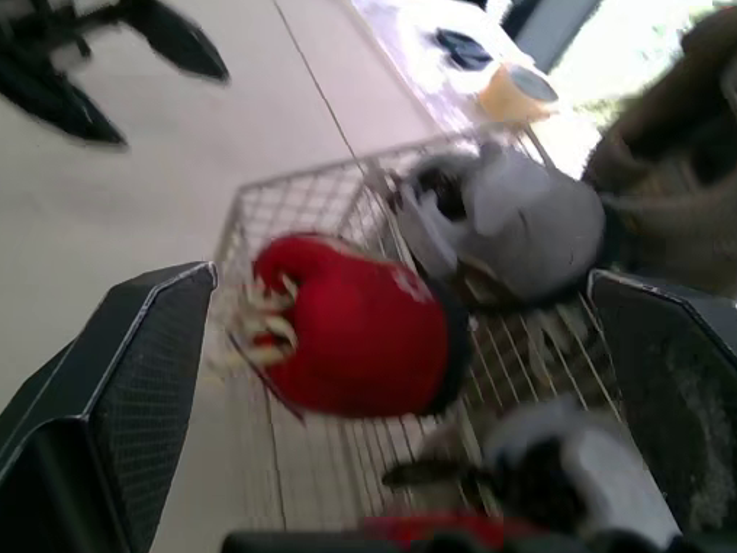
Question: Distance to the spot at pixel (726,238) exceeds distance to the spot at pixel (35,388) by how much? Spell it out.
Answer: eleven centimetres

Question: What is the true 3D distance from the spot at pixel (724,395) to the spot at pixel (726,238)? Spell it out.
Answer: thirteen centimetres

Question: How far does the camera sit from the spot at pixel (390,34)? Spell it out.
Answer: sixty-six centimetres

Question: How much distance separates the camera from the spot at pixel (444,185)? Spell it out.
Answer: twenty-one centimetres

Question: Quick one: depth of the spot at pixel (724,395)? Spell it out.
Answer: seven centimetres

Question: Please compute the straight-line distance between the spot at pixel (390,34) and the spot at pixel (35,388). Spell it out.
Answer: sixty-seven centimetres

